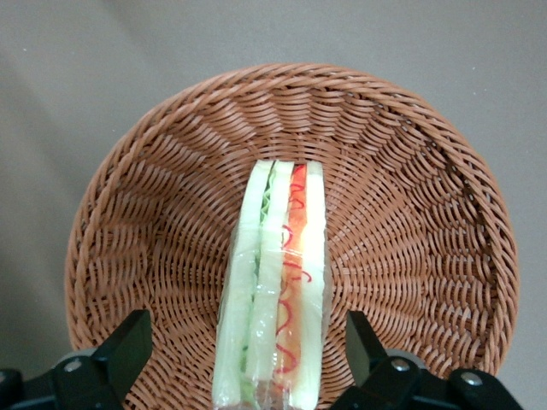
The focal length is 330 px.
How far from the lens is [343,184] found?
245 millimetres

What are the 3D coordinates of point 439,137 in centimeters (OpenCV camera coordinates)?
(10.0, -4.4, 20.2)

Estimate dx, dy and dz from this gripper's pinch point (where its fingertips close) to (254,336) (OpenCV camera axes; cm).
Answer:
(0.2, 0.6, -1.2)

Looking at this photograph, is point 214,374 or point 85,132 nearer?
point 214,374

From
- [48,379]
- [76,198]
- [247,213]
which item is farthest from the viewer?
[76,198]

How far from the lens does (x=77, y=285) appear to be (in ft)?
0.683

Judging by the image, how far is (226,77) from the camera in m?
0.198

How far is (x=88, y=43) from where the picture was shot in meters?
0.243

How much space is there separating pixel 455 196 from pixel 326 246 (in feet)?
0.327

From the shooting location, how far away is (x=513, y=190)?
268 mm

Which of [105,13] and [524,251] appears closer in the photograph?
[105,13]

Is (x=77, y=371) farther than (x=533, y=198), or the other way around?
(x=533, y=198)

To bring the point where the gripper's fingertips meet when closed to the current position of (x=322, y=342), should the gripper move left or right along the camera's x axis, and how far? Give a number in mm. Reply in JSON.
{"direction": "right", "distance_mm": 35}

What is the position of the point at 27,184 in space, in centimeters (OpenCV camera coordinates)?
(-19.0, -1.9, 25.3)

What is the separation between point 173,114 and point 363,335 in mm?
159

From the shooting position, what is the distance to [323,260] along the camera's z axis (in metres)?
0.184

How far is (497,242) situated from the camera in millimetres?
209

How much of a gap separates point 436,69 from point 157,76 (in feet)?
0.700

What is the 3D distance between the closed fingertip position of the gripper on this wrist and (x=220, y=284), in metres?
0.094

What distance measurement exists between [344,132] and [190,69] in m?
0.125

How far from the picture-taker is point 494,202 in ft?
0.690

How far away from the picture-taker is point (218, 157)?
24.7cm

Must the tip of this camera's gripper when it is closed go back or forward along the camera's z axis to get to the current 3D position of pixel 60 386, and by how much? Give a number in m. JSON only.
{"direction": "back", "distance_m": 0.068}

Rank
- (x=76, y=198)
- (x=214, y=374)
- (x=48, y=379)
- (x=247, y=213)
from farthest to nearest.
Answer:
1. (x=76, y=198)
2. (x=247, y=213)
3. (x=214, y=374)
4. (x=48, y=379)

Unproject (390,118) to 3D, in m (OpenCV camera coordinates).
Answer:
(0.073, -0.058, 0.210)

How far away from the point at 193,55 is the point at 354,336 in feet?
0.730

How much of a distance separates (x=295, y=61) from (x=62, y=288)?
25.5 centimetres
